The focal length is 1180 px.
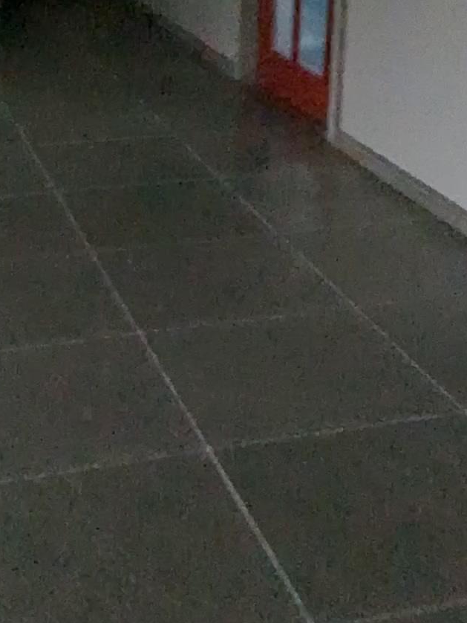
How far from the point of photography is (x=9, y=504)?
2.64 meters

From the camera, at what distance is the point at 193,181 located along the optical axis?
185 inches

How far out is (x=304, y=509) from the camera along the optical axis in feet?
8.70

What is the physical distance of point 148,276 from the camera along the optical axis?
3.83m

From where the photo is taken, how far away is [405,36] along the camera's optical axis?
4620 mm

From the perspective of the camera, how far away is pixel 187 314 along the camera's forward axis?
3573 mm

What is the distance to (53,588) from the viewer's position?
2.38m

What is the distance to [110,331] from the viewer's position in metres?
3.46

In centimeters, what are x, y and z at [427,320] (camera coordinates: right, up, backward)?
(57, -2, -355)

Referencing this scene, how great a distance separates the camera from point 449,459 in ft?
9.34

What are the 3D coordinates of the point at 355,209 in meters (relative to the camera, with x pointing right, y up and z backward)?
(0.45, 0.38, -4.44)
